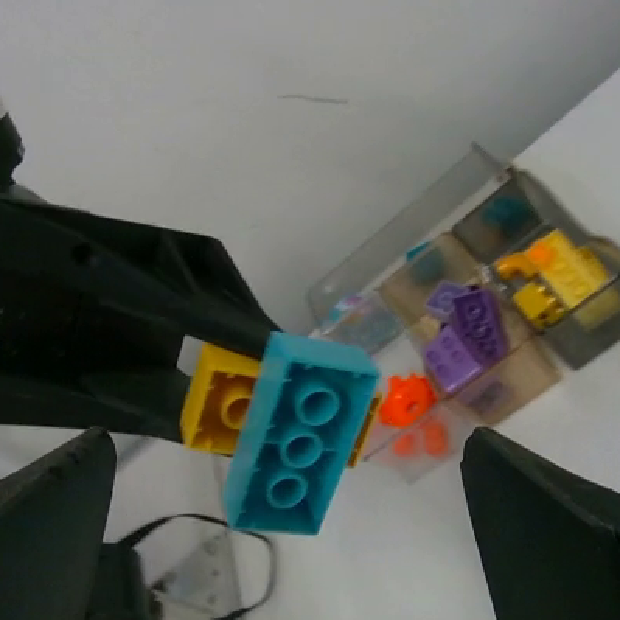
Which of the larger teal plastic brick at pixel (314, 389) or the small yellow plastic brick at pixel (215, 411) would a right-to-left scan of the image pass over second?
The small yellow plastic brick
Shove the larger teal plastic brick at pixel (314, 389) toward the small yellow plastic brick at pixel (215, 411): does it go left or right in this picture?
Left
